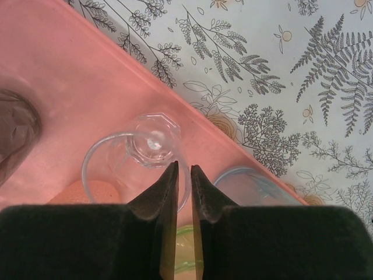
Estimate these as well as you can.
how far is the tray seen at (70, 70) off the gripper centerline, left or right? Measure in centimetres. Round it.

Approximately 9 cm to the left.

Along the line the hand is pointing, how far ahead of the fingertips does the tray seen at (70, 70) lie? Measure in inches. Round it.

Something like 3 in.

